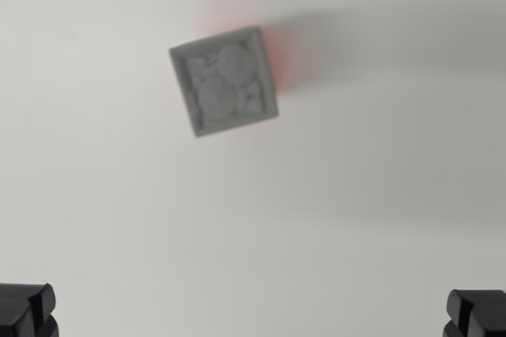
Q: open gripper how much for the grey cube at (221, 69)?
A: 5.5 cm
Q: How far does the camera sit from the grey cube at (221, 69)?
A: 29.4 cm
